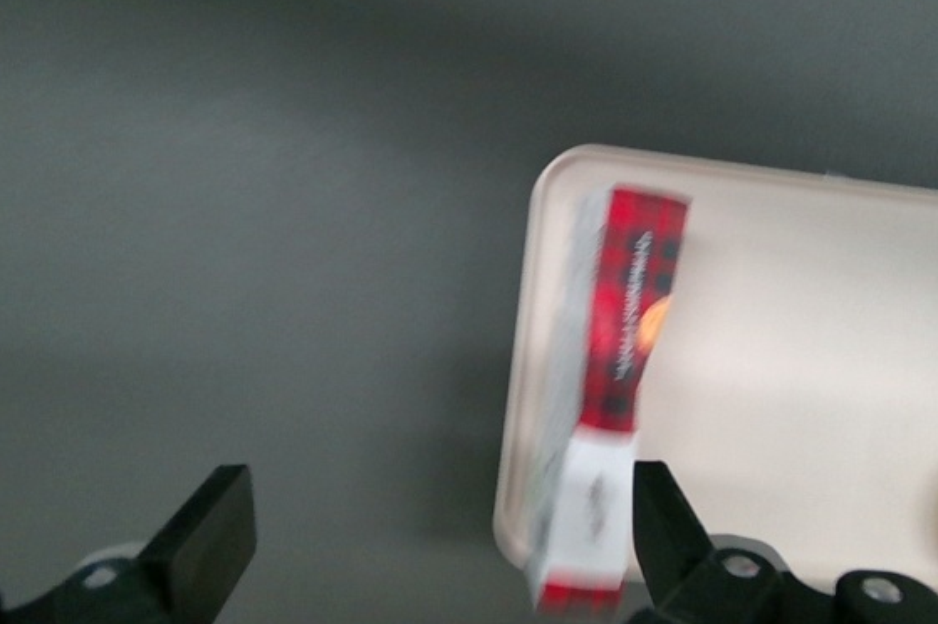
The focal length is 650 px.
**Question:** how far is the tray near (816, 334) off the gripper centerline, left or right?
**Answer:** Lining my fingers up with the tray near (816, 334) takes a sideways move of 23 cm to the right.

**Question:** how far is the box near (614, 353) off the gripper centerline, left or right?
**Answer:** Lining my fingers up with the box near (614, 353) takes a sideways move of 7 cm to the right.

**Question:** How far must you still advance to be level with the box near (614, 353)?
**Answer:** To be level with the box near (614, 353), the gripper must still advance 15 cm.

**Question:** I want to know how far the tray near (816, 334) is from the camera.
**Answer:** The camera sees the tray near (816, 334) at a depth of 43 cm.

